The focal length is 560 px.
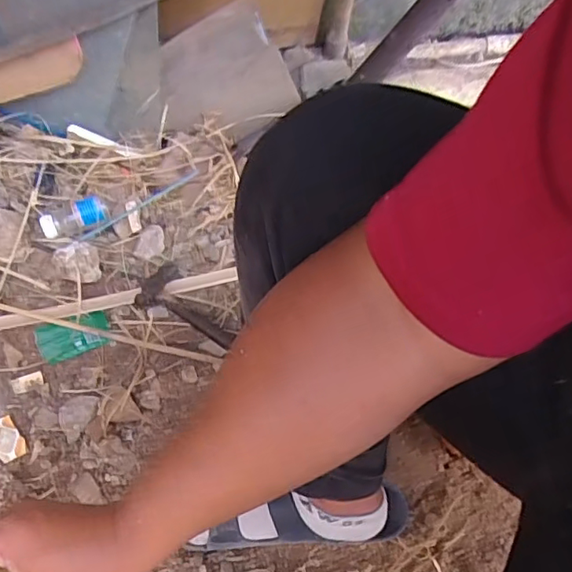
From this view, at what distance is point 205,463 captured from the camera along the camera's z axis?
1.036 feet

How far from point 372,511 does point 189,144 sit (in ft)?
1.906

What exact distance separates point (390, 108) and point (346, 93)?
32 mm

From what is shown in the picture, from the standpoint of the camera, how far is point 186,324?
2.484ft

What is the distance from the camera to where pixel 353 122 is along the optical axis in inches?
15.17

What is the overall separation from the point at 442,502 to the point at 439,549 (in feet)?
0.190

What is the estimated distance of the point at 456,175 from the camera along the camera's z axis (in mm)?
285

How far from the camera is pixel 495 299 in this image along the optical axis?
0.917 feet

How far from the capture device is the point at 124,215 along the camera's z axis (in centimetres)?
80.7

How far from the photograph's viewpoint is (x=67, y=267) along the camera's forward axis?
749 mm

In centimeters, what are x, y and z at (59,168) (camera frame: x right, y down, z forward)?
(-33.9, -16.9, 82.7)

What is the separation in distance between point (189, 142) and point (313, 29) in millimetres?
304

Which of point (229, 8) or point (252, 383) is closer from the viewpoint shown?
point (252, 383)

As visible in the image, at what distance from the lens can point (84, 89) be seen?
0.831 meters

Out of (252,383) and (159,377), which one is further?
(159,377)

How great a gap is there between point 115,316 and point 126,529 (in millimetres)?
471

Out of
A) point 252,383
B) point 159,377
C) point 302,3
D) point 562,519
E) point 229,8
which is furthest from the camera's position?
point 302,3

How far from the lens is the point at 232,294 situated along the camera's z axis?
0.803m

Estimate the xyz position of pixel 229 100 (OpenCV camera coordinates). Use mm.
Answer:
(-94, -272, 905)

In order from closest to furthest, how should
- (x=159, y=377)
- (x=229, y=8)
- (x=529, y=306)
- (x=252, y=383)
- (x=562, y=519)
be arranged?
(x=529, y=306) → (x=252, y=383) → (x=562, y=519) → (x=159, y=377) → (x=229, y=8)

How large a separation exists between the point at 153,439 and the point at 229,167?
0.416 m

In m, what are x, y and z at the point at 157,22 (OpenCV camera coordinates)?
(-0.183, -0.350, 0.814)
